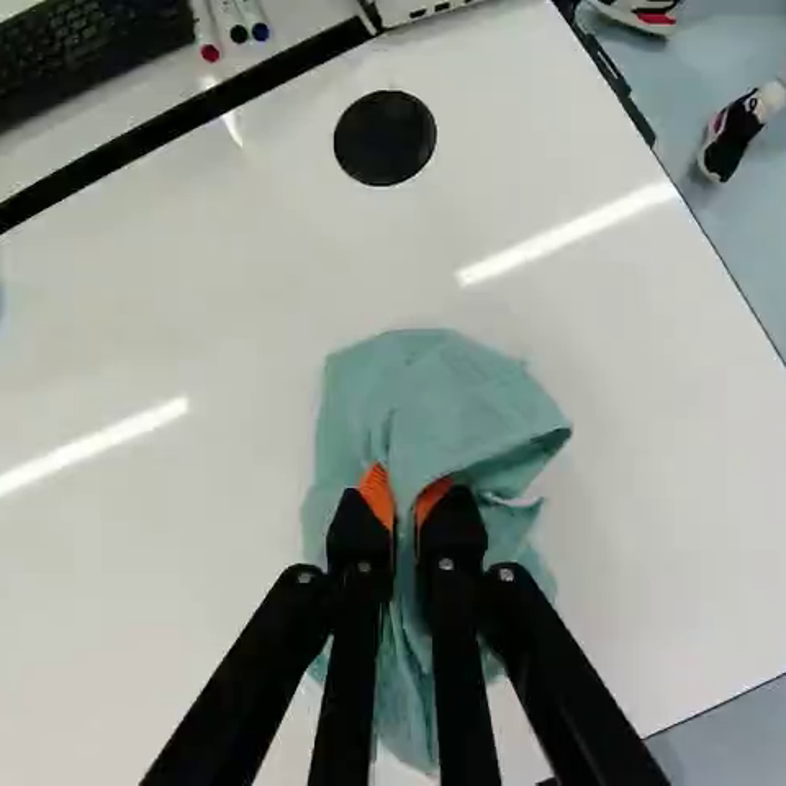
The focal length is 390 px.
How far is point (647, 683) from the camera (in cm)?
26.8
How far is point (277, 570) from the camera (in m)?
0.30
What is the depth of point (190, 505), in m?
0.31
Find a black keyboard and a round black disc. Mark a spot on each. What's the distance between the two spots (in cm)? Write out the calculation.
Black keyboard: pixel (56, 49), depth ≈ 34.5 cm
Round black disc: pixel (388, 130), depth ≈ 34.0 cm
Gap in the image plane ≈ 32.1 cm
Depth gap = 34.5 − 34.0 = 0.5 cm
Straight-line distance = √(gap in the image plane² + depth gap²) = √(32.1² + 0.5²) = 32.1 cm
